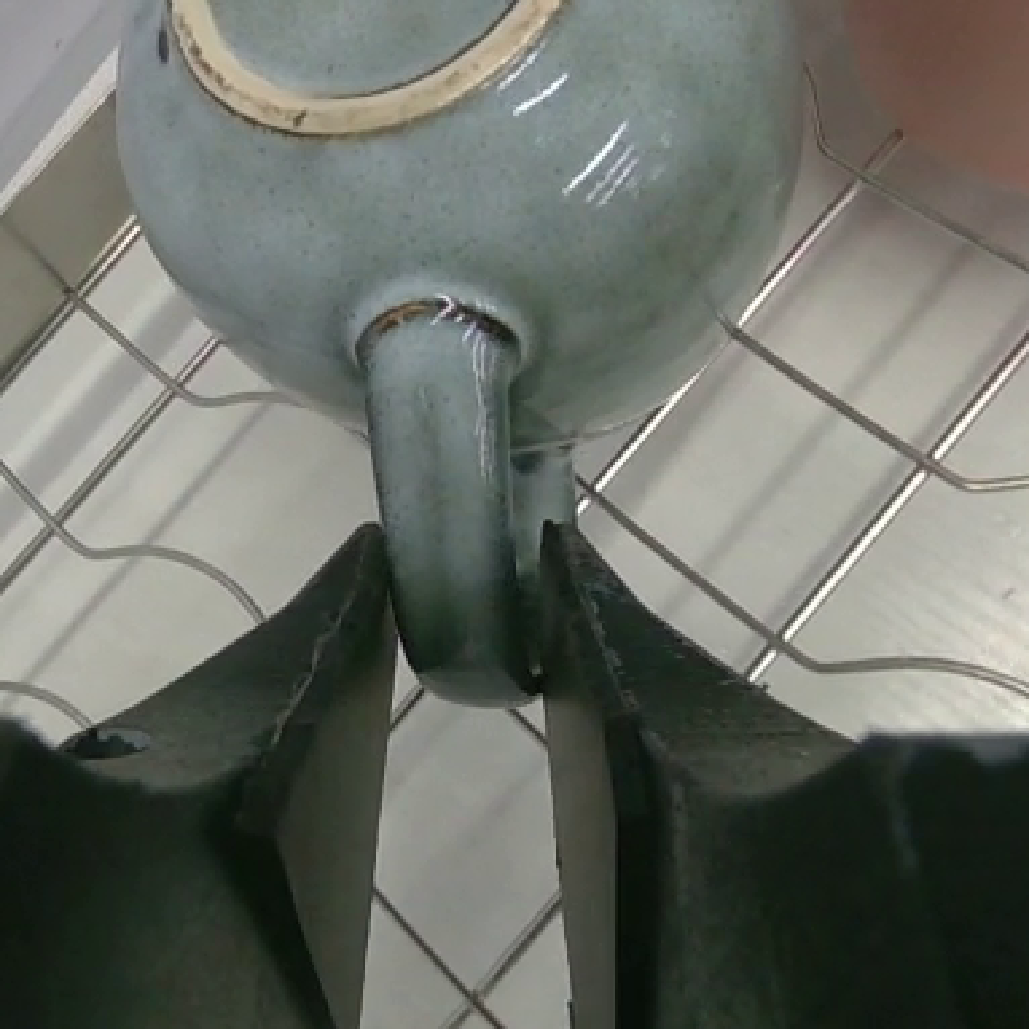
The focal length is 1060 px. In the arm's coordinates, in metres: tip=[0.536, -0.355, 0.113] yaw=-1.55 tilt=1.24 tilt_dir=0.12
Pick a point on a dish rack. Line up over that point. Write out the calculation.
Dish rack: pixel (995, 474)
Spot straight below the gripper: (474, 546)
Gap right in the picture ≈ 0.085 m
Gap up in the picture ≈ 0.029 m
Picture right, in the arm's axes = (cos(yaw), sin(yaw)) = (cos(-1.55), sin(-1.55)) = (0.021, -1.000)
Picture up, in the arm's axes = (-sin(yaw), cos(yaw)) = (1.000, 0.021)
Move = gap right × picture right + gap up × picture up = 0.085 × (0.021, -1.000) + 0.029 × (1.000, 0.021) = (0.031, -0.084) m
Target = tip + move = (0.536, -0.355) + (0.031, -0.084) = (0.567, -0.439) m
Length of the move = √(0.031² + (-0.084)²) = 0.090 m
Lined up to begin with (within 0.02 m)? 0.090 ≥ 0.02, so no
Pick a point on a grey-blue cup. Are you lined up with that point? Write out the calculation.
Grey-blue cup: pixel (458, 100)
Spot straight below the gripper: (474, 546)
Gap right in the picture ≈ 0.012 m
Gap up in the picture ≈ 0.040 m
Picture right, in the arm's axes = (cos(yaw), sin(yaw)) = (cos(-1.55), sin(-1.55)) = (0.021, -1.000)
Picture up, in the arm's axes = (-sin(yaw), cos(yaw)) = (1.000, 0.021)
Move = gap right × picture right + gap up × picture up = 0.012 × (0.021, -1.000) + 0.040 × (1.000, 0.021) = (0.040, -0.011) m
Target = tip + move = (0.536, -0.355) + (0.040, -0.011) = (0.576, -0.366) m
Length of the move = √(0.040² + (-0.011)²) = 0.041 m
Lined up (within 0.02 m)? 0.041 ≥ 0.02, so no
